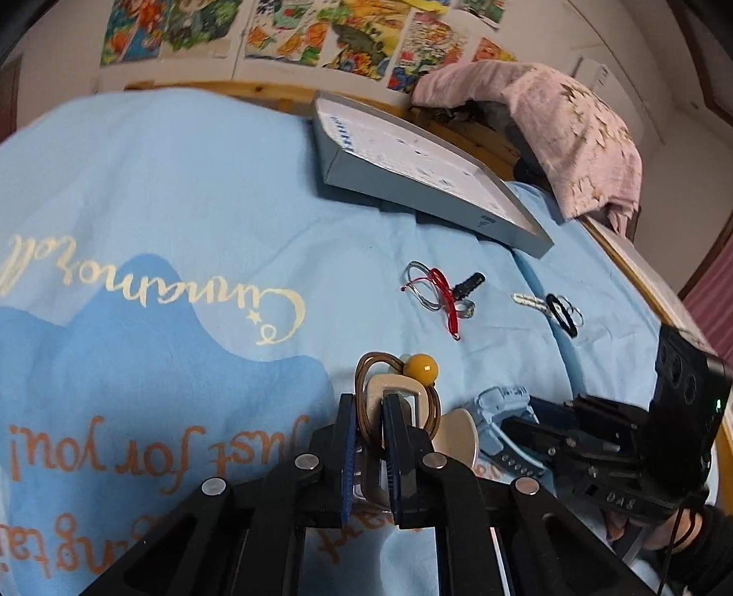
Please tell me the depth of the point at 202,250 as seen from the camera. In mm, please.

~164 millimetres

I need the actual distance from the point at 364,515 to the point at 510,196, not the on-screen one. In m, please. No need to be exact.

~0.52 metres

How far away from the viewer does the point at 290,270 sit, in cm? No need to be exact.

~19 centimetres

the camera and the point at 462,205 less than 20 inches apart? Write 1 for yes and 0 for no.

1

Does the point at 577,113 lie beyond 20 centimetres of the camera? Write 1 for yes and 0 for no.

1

